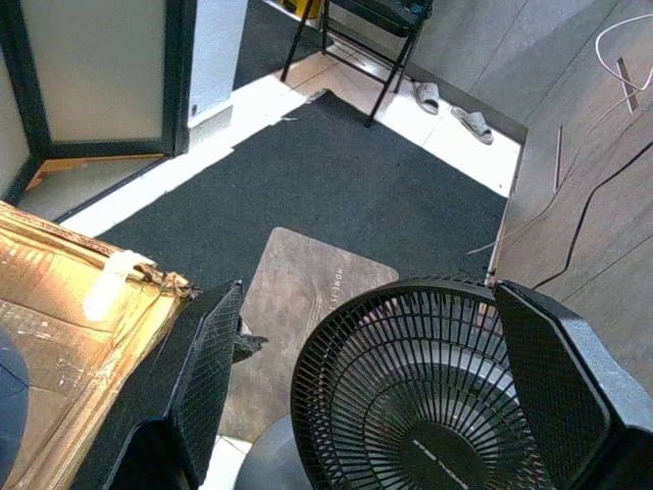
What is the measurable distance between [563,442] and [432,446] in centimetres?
32.6

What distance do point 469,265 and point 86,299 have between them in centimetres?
106.6

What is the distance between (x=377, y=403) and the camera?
15.38 inches

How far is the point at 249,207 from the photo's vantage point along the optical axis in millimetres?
1070

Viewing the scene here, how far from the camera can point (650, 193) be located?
69.7 centimetres

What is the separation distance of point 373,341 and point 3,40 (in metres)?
0.876

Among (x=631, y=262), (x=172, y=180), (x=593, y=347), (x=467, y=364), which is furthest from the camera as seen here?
(x=172, y=180)

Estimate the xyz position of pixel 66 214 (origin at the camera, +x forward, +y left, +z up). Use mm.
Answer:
(898, 573, 57)

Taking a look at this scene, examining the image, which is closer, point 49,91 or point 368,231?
point 49,91

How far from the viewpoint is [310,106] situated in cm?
144.8

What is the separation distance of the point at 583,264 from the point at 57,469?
82.8 centimetres

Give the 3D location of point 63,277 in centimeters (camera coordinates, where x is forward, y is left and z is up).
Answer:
(36.7, 23.7, -3.3)

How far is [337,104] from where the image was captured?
1.512m

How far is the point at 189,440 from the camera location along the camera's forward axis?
0.073 meters

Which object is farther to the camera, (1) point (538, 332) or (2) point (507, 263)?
(2) point (507, 263)

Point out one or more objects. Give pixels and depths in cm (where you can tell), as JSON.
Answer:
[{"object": "black wire-grille fan", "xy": [439, 447]}, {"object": "brown floor mat", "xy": [321, 284], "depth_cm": 100.1}]

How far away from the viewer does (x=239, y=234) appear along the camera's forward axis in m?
1.010

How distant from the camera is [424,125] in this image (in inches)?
64.59
